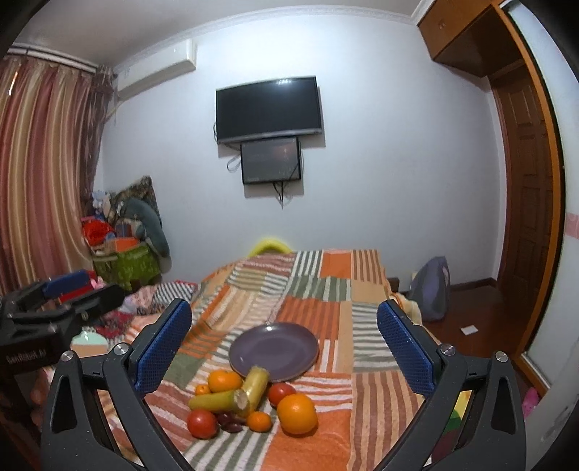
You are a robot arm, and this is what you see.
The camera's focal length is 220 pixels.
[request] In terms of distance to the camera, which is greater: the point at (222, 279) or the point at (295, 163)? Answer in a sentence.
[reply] The point at (295, 163), it's more distant.
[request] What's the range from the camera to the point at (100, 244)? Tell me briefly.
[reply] About 1.29 metres from the camera.
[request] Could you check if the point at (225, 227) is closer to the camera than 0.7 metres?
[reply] nope
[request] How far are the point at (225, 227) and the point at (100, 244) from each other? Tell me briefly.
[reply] Around 1.03 metres, point to point.
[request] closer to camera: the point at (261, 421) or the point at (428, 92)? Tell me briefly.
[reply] Should be the point at (261, 421).
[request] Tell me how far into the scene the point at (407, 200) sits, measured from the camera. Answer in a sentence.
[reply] Its depth is about 1.40 metres.
